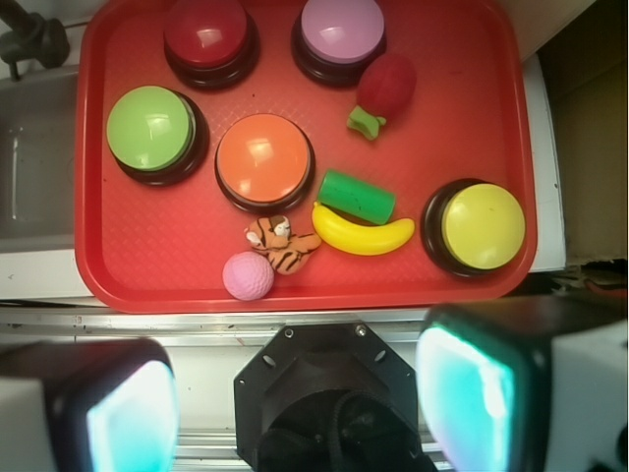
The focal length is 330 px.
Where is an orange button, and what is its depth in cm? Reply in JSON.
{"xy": [263, 160], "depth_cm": 25.9}
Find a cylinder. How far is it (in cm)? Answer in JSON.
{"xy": [356, 195], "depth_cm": 26.6}
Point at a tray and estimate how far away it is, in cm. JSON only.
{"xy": [472, 59], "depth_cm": 30.2}
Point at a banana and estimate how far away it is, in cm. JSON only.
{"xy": [363, 235], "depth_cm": 26.9}
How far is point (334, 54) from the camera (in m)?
0.268
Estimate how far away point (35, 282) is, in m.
0.291
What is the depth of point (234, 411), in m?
0.265
